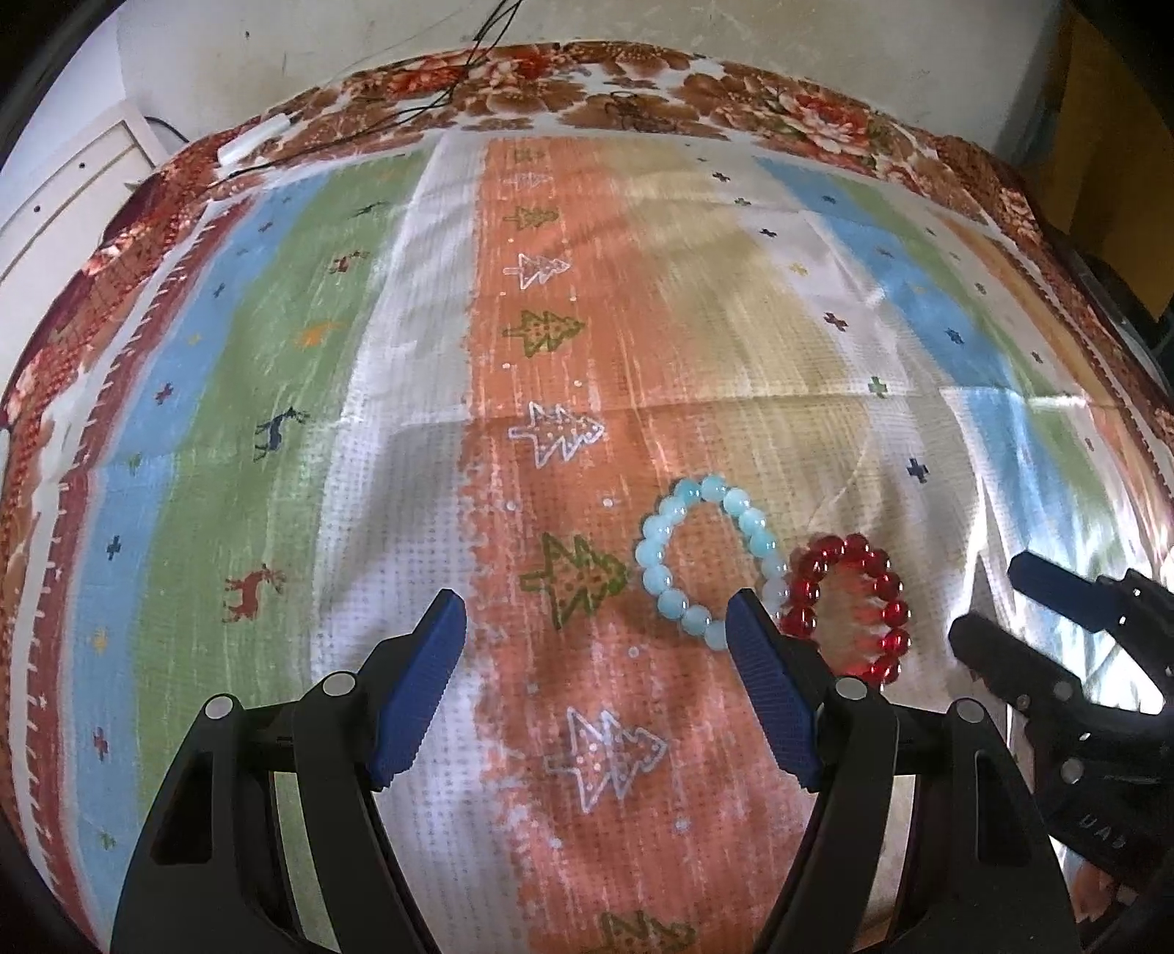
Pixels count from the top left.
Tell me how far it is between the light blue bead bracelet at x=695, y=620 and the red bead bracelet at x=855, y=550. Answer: ~8.1 cm
